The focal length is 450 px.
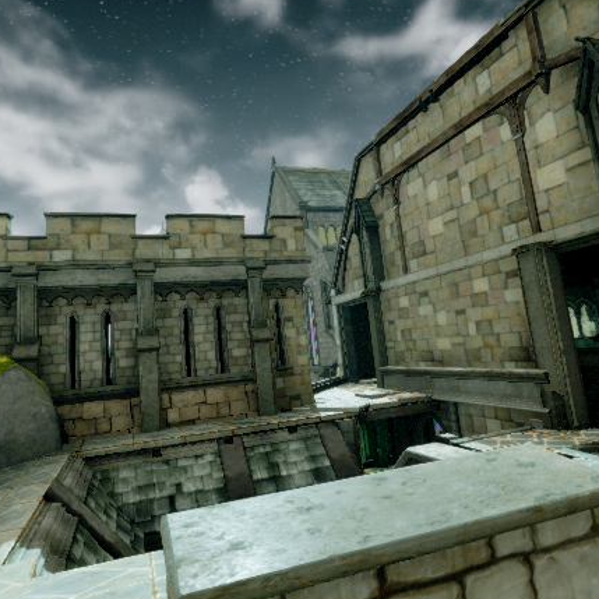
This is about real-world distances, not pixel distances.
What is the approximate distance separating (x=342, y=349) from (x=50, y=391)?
1340 centimetres

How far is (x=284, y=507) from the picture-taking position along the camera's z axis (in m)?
2.44

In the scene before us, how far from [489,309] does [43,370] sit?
12.8m

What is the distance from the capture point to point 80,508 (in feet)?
25.7

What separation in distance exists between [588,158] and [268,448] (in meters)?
10.7

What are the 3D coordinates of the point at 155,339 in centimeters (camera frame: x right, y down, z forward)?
(-433, 118, 1323)

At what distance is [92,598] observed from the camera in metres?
4.14

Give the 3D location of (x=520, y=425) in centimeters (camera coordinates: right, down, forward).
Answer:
(553, 313, 1182)

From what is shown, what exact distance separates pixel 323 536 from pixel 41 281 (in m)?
12.9

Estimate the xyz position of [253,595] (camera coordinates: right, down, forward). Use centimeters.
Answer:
(-19, 120, 188)

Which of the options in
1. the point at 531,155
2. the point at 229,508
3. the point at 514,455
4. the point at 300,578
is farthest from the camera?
the point at 531,155

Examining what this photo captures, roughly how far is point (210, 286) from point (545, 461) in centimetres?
1240

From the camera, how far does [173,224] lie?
46.4ft

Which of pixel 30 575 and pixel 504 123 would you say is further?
pixel 504 123

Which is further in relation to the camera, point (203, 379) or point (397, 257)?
point (397, 257)

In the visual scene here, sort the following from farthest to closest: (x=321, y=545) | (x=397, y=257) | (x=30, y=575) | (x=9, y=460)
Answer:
1. (x=397, y=257)
2. (x=9, y=460)
3. (x=30, y=575)
4. (x=321, y=545)

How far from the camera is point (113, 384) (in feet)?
42.9

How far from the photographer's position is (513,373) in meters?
11.9

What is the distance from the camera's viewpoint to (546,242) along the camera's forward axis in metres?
11.2

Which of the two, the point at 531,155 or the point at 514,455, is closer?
the point at 514,455

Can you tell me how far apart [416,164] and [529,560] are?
15.4m

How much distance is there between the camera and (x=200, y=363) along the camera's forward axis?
14073mm

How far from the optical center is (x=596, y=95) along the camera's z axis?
9.66 m
